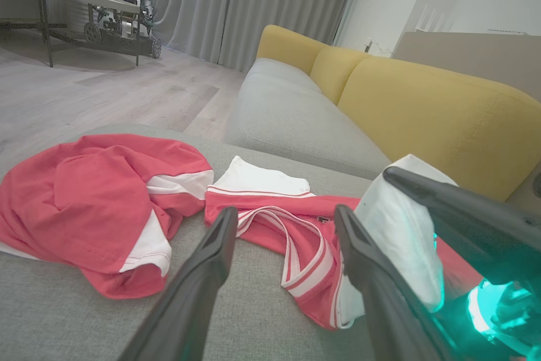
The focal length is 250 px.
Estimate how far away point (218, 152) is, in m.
0.429
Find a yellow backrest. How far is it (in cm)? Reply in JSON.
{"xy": [445, 116], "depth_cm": 70.7}
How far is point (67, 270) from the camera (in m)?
0.193
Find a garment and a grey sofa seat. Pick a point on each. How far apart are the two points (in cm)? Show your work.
Garment: at (84, 209), depth: about 19.0 cm
Grey sofa seat: at (37, 317), depth: about 16.3 cm
Offset in the image plane: about 7.6 cm
Depth offset = 19.0 - 16.3 = 2.7 cm
Total distance = sqrt(offset in the image plane^2 + depth offset^2) = sqrt(7.6^2 + 2.7^2) = 8.1 cm
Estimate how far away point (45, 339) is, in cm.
15.5
